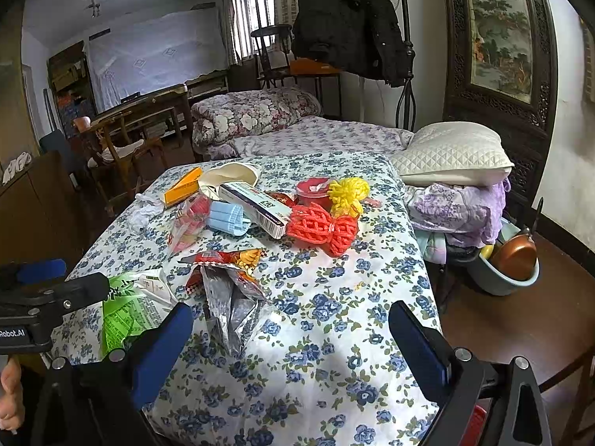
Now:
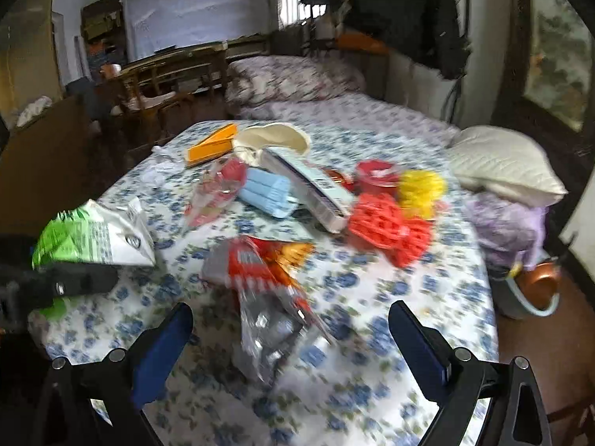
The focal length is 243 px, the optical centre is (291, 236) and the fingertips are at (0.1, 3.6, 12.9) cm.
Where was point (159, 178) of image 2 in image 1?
[143, 220]
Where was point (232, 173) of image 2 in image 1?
[200, 208]
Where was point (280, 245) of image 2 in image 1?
[238, 253]
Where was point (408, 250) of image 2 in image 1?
[338, 242]
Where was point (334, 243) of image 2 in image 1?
[283, 247]
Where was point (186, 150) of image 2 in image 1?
[162, 194]
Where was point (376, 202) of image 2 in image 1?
[305, 209]
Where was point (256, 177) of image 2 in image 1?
[218, 208]
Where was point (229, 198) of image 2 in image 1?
[200, 226]
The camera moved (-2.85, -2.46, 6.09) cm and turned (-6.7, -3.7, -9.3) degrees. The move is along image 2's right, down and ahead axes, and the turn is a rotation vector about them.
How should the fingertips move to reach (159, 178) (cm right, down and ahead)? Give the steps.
In image 1: (143, 220)
Lens distortion: too large to triangulate
Depth by eye ≈ 25.9 cm
Right of the camera ≈ -16.2 cm
Down from the camera ≈ -7.0 cm
From the fingertips = (right, down, depth) - fingertips = (-16.2, -7.0, 25.9) - (0.1, 3.6, 12.9) = (-16.3, -10.6, 13.0) cm
Between the fingers? no
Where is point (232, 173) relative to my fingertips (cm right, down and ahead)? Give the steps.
In image 1: (200, 208)
Lens distortion: small
Corrected for the turn = (200, 208) rotated by (6.7, 3.7, 9.3) degrees = (224, 166)
Disparity in x = 224 - 232 = -8 px, too small to triangulate
Depth by eye ≈ 23.4 cm
Right of the camera ≈ -6.0 cm
Down from the camera ≈ -6.3 cm
From the fingertips = (right, down, depth) - fingertips = (-6.0, -6.3, 23.4) - (0.1, 3.6, 12.9) = (-6.1, -9.9, 10.5) cm
Between the fingers? no
